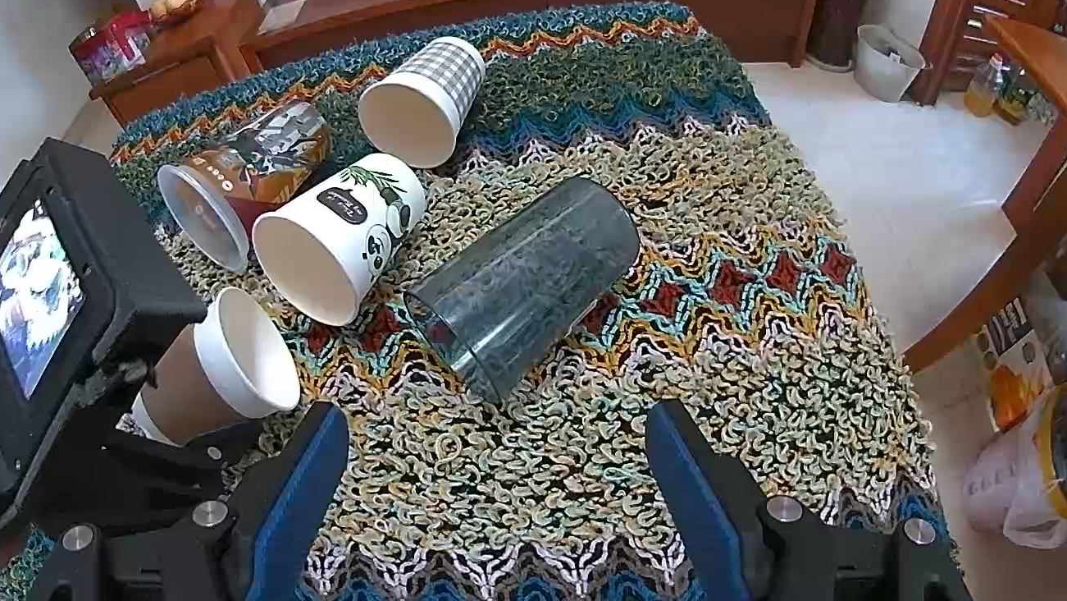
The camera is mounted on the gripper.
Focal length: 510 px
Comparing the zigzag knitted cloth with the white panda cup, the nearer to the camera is the zigzag knitted cloth.
